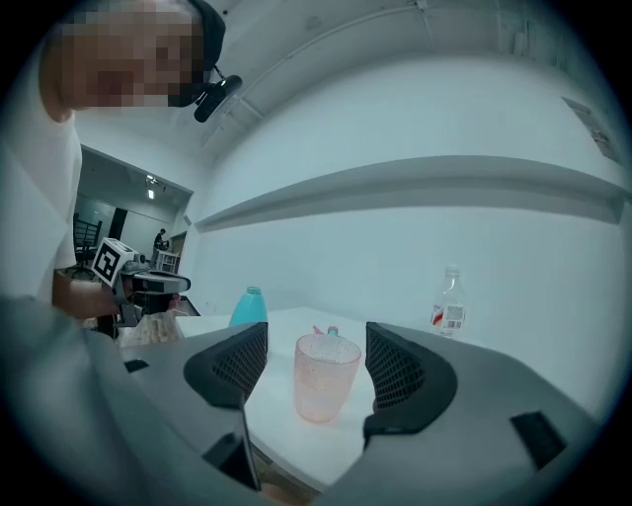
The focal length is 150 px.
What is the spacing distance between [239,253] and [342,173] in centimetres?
120.9

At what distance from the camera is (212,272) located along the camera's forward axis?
1.757 meters

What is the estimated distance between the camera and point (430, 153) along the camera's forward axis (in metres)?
0.478

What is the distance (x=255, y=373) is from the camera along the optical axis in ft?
0.242

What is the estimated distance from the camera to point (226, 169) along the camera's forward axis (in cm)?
201.2

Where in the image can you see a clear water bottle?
(449, 301)

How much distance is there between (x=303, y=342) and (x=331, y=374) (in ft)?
0.177

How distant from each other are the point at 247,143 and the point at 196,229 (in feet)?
6.597

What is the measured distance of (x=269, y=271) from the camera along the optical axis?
1.100m

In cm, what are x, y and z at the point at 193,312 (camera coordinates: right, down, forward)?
(-193.7, 98.6, 192.4)

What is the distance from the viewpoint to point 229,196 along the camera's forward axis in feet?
5.115

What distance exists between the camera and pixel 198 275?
6.963 feet

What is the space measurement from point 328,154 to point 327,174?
0.160 metres

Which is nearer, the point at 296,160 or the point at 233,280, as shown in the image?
the point at 296,160

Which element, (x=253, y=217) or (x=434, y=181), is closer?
(x=434, y=181)

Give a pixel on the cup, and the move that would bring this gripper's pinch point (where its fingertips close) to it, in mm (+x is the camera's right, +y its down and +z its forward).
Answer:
[324, 381], offset (18, 79, 16)

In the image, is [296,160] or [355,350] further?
[296,160]

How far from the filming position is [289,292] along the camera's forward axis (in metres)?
0.942

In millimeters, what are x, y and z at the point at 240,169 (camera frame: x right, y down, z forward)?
(-896, -1012, 1597)
